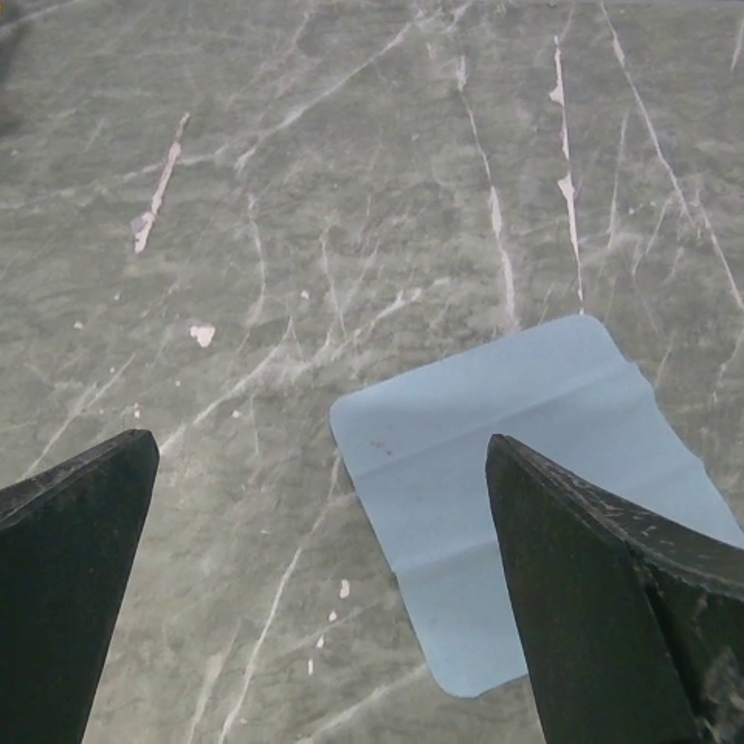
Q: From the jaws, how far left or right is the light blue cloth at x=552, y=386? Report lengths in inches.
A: 4 inches to the right
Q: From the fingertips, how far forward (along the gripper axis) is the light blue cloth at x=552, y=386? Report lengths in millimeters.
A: approximately 91 millimeters
